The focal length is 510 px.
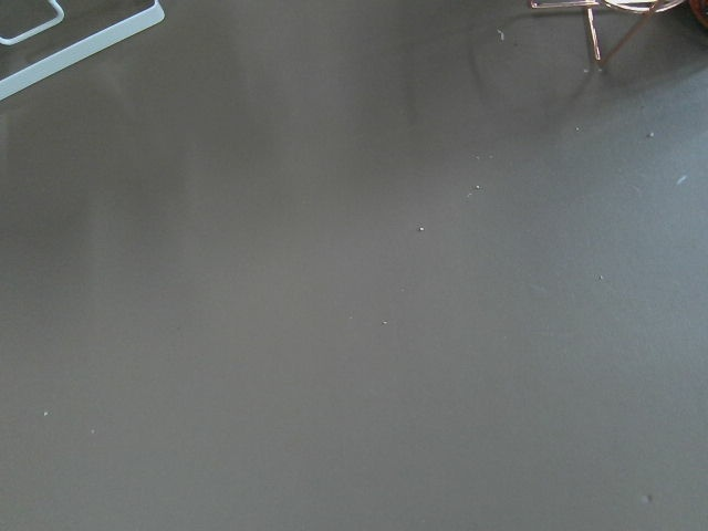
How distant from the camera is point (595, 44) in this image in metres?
0.344

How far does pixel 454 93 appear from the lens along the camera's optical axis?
0.339m

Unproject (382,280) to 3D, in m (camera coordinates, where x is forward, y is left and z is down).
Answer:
(0.319, -0.017, 0.007)

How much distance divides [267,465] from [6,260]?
0.205m

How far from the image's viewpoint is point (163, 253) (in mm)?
321

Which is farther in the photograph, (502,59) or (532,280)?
(502,59)

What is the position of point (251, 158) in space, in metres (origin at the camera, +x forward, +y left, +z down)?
(0.331, 0.066, -0.071)

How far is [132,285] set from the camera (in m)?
0.317

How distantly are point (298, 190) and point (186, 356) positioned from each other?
0.404 ft

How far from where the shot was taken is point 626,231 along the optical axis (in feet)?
1.068

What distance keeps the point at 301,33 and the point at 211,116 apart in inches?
3.25

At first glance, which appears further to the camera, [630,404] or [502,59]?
[502,59]

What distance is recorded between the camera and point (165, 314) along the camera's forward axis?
315 millimetres

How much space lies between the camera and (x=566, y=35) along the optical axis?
0.347m

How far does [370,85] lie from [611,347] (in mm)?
225

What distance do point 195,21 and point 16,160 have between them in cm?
14.8

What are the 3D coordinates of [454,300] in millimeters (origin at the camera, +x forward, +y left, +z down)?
(318, -61, 20)

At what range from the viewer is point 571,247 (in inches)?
12.74

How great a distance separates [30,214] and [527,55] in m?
0.338

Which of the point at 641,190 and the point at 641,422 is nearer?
the point at 641,422

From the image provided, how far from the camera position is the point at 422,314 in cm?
31.6
